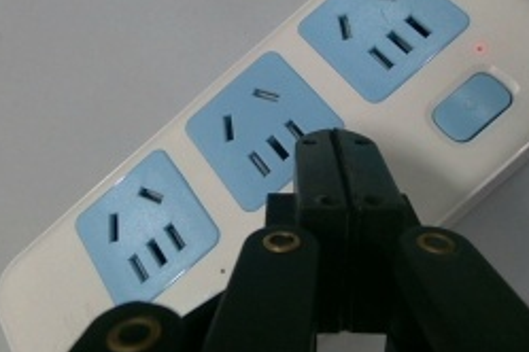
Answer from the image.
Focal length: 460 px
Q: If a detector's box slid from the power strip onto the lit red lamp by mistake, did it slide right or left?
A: Right.
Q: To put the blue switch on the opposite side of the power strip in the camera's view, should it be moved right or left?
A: Left.
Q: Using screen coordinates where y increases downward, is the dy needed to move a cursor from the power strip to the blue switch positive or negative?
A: Negative.
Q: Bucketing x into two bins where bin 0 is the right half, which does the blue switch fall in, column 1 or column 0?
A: Column 0.
